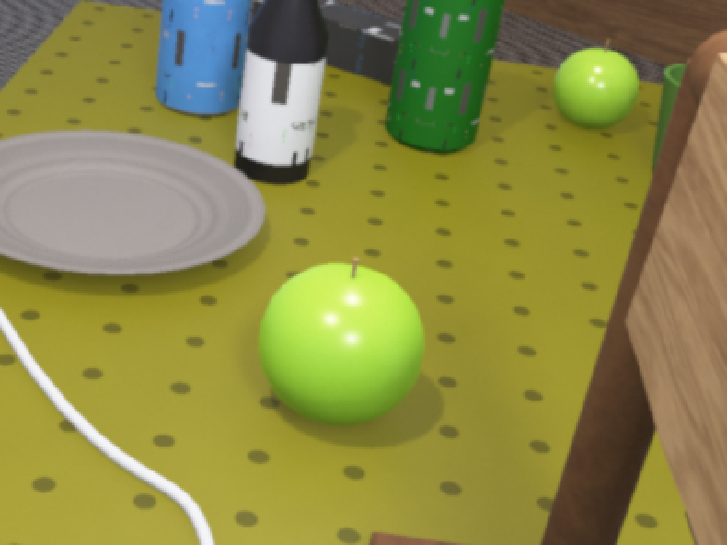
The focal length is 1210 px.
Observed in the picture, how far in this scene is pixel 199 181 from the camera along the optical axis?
790mm

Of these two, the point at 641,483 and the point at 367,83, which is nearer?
the point at 641,483

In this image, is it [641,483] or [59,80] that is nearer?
[641,483]

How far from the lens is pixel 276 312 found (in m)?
0.569

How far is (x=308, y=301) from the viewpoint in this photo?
0.561 metres

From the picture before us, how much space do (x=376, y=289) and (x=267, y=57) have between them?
273mm

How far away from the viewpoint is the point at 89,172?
0.791m

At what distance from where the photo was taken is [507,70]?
1117 millimetres

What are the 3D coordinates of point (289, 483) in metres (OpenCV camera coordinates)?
(-0.033, 0.096, 0.548)

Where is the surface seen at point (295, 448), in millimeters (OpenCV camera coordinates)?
(-32, 83, 572)

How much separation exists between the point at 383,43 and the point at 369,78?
34 mm

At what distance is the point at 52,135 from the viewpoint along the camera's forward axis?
31.70 inches

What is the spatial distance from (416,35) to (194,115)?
176mm

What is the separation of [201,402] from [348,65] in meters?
0.522

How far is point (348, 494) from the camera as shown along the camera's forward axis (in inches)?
21.59

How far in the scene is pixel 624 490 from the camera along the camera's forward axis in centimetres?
46.6
